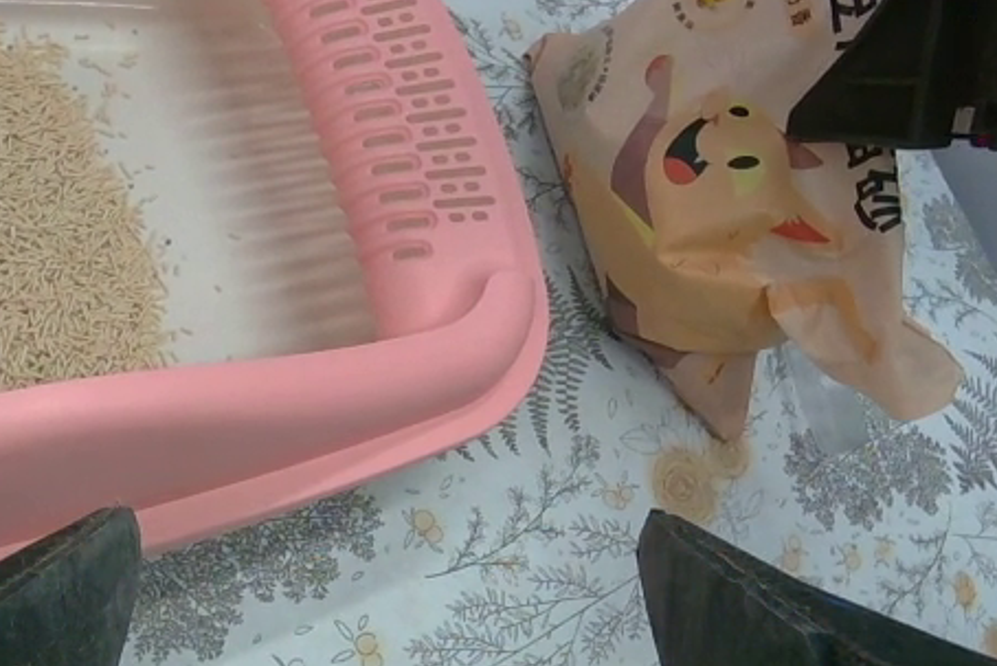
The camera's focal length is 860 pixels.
**Question:** The bag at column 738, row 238: still ahead of the fingertips after they advance 5.7 in in the direction they face? Answer yes or no.
**Answer:** yes

**Question:** teleop check: sideways distance from claw to the bag? Tell me briefly.
**Answer:** It's 6.0 in right.

